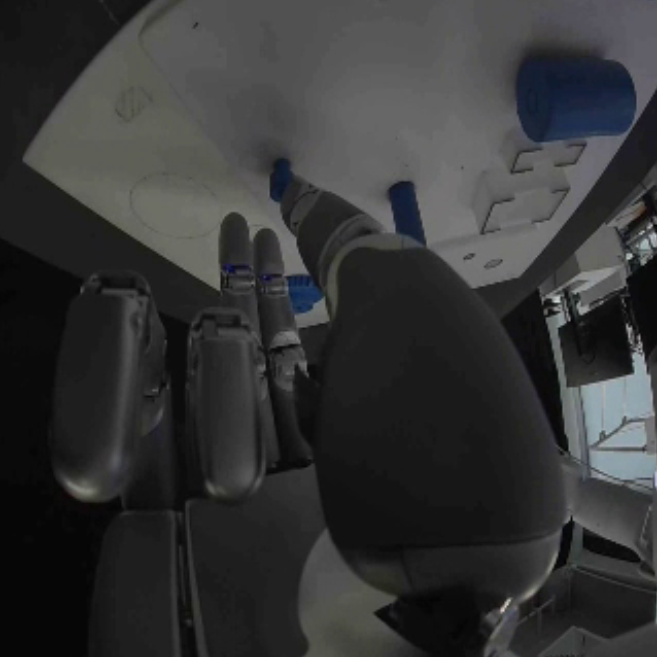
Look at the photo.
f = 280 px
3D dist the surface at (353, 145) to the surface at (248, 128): 5.0 centimeters.
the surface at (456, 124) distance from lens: 12.7 centimeters.
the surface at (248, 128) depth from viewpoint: 10.4 centimeters.
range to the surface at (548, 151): 12.7 centimeters.
